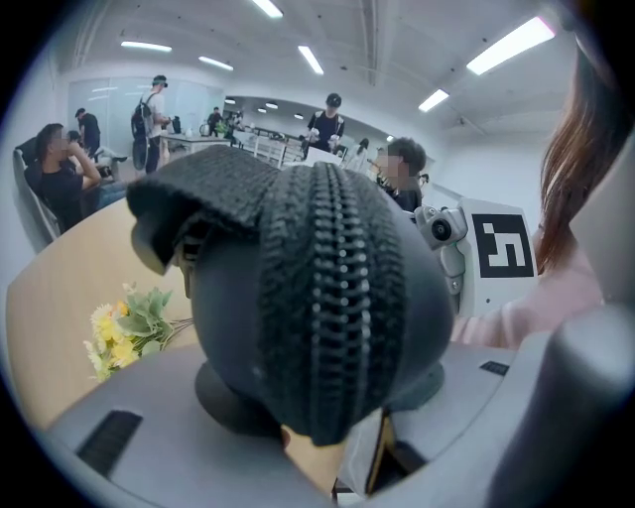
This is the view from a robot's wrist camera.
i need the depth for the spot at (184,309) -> approx. 21.4 centimeters
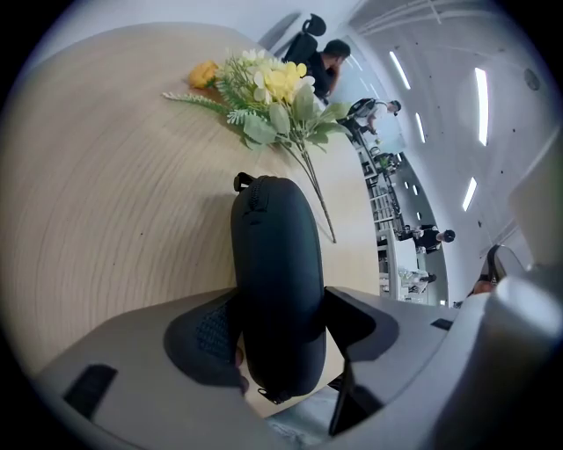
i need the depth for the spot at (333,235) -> approx. 21.5 centimeters
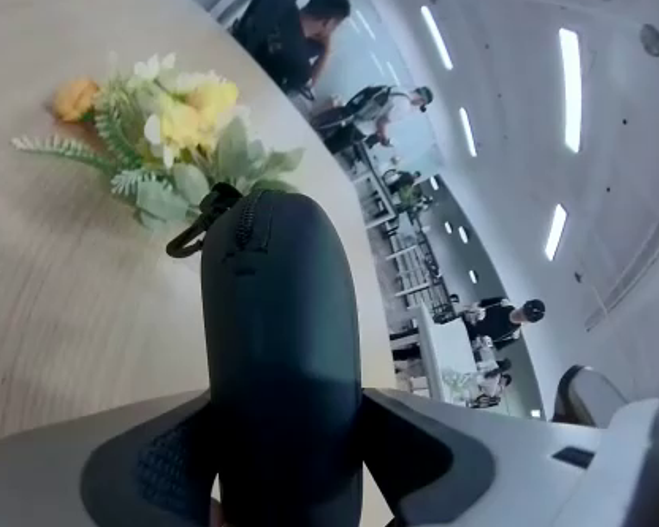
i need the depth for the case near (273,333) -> approx. 8.1 centimeters
